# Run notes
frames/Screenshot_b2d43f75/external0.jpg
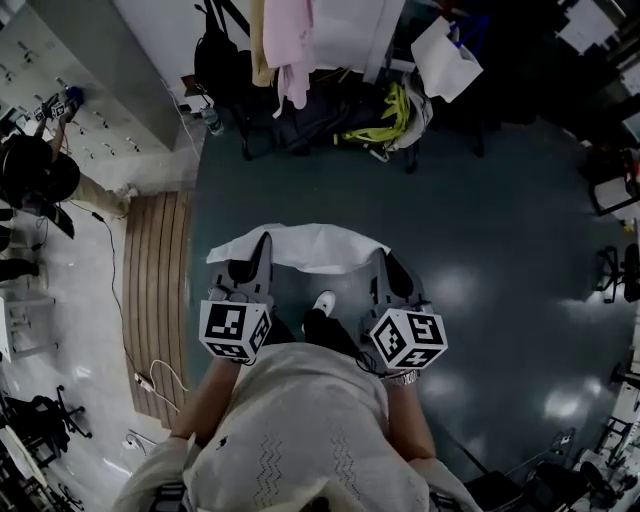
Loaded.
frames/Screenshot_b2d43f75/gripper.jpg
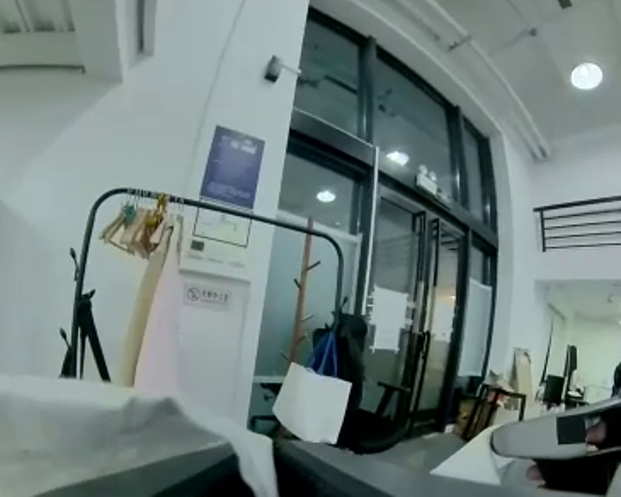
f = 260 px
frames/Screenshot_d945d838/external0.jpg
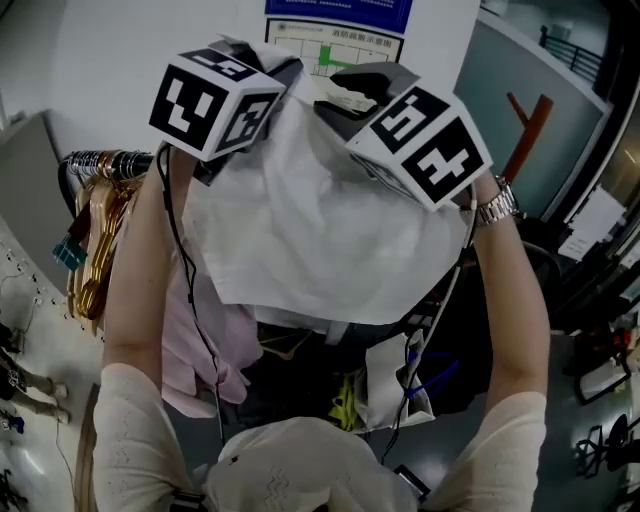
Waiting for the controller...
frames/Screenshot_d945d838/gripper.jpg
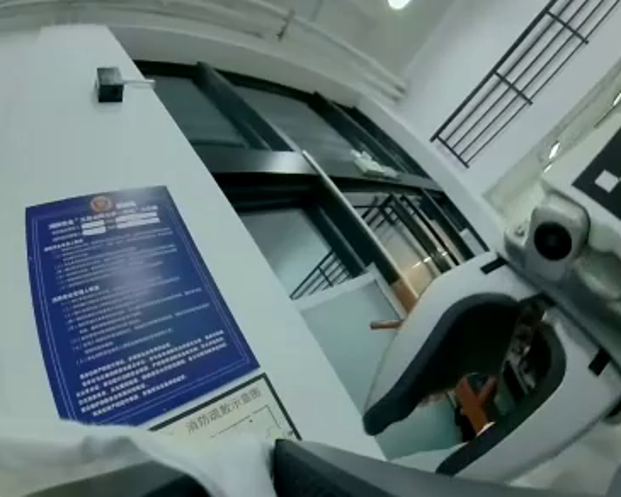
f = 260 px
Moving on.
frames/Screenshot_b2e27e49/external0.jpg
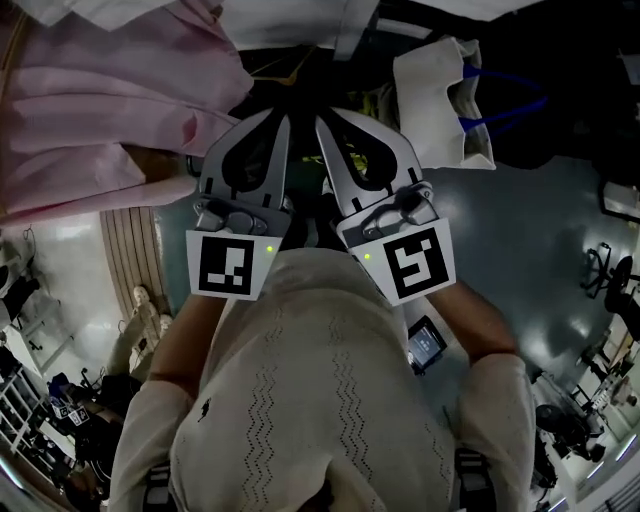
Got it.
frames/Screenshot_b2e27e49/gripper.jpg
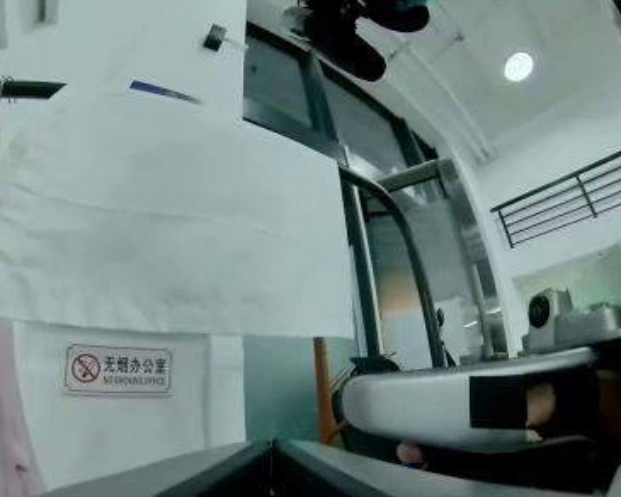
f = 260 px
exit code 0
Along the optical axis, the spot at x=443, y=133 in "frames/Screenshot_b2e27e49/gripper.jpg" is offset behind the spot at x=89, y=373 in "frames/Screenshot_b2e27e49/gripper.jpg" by 3.7 m.
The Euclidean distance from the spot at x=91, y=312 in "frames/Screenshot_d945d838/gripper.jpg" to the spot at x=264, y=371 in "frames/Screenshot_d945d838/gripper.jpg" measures 0.3 m.
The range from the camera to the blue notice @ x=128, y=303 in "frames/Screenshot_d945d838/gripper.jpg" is 0.3 m.
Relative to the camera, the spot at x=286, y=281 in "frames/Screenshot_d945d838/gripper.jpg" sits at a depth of 1.2 m.
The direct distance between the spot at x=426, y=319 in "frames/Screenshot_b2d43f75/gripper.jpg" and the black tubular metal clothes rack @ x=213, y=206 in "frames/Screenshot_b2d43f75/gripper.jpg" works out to 2.4 m.
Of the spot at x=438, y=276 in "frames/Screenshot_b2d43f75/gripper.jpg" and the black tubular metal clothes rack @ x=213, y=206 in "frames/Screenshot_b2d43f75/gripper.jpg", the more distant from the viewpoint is the spot at x=438, y=276 in "frames/Screenshot_b2d43f75/gripper.jpg".
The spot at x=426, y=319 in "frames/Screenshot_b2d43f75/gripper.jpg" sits 2.6 m from the camera.
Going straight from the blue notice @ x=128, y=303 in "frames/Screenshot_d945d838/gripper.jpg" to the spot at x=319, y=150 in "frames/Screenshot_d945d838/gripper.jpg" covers 2.5 m.
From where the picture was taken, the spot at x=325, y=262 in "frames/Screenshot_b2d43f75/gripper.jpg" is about 2.1 m away.
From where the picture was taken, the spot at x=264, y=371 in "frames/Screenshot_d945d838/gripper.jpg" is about 0.4 m away.
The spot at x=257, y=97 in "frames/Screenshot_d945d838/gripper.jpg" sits 2.9 m from the camera.
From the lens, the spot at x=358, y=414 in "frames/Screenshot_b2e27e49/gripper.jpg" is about 0.1 m away.
